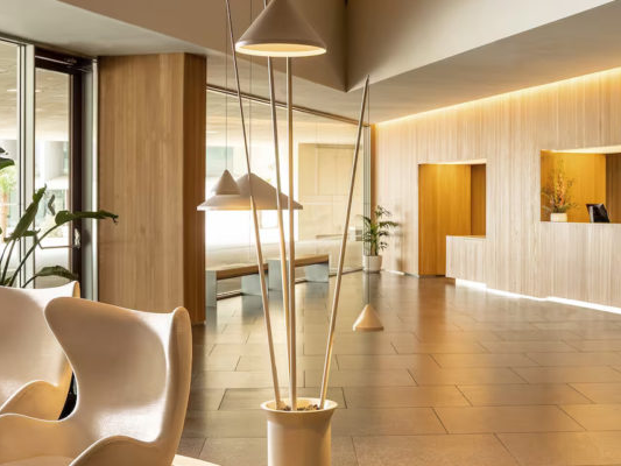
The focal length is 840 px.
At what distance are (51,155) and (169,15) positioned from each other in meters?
1.98

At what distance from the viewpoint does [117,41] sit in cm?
826

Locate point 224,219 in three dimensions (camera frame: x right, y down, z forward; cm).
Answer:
(-115, -18, 1155)

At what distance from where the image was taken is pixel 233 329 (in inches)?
357

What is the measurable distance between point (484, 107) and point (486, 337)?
551 cm

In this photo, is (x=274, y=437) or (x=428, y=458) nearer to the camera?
(x=274, y=437)

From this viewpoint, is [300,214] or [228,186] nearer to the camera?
[228,186]

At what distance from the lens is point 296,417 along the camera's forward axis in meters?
3.24

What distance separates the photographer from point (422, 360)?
282 inches

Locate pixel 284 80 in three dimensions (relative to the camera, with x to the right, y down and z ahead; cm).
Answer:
(-30, -184, 1026)

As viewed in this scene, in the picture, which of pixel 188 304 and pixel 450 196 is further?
pixel 450 196

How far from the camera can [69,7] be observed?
6851mm

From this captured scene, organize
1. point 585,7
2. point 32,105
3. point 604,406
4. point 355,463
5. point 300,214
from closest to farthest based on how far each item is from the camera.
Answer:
1. point 355,463
2. point 604,406
3. point 585,7
4. point 32,105
5. point 300,214

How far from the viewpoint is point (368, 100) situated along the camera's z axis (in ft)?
41.2

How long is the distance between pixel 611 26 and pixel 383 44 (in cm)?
378

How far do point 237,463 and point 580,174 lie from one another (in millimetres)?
8531

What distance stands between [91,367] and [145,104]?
574cm

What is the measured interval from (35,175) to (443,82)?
5159 mm

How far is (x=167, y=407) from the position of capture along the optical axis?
3293 millimetres

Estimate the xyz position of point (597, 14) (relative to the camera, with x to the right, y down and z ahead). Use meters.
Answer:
(2.42, -1.86, 6.90)

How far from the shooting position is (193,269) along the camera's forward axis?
9241 mm

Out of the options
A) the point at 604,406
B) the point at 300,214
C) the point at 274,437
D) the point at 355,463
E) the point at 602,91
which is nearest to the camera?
the point at 274,437

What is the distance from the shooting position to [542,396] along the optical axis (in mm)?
5726
